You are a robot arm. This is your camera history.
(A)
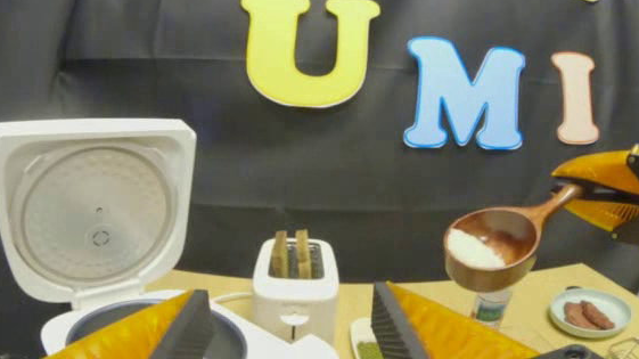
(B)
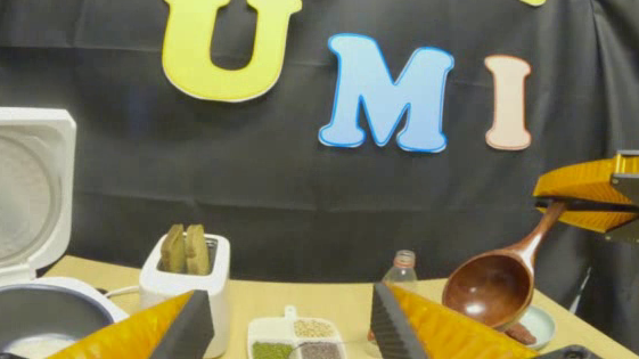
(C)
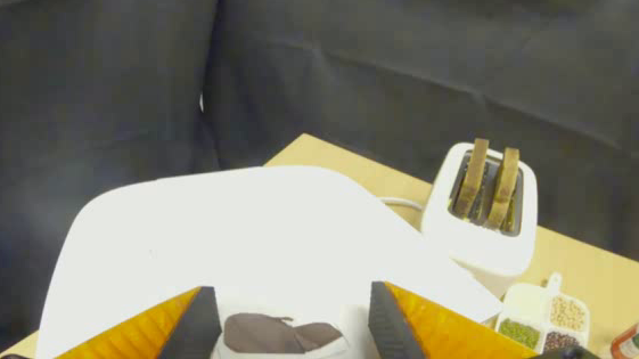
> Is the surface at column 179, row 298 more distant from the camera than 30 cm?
no
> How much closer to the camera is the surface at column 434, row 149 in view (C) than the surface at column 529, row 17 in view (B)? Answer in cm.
23.3
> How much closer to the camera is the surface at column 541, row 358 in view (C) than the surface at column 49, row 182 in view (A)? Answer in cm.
21.7
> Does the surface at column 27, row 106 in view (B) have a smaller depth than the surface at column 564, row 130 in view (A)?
yes
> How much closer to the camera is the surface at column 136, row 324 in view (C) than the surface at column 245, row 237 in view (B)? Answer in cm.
79.8
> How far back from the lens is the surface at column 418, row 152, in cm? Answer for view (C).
64.3
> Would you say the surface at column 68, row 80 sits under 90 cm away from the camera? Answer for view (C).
yes
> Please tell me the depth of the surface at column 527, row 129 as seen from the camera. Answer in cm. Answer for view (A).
86.0
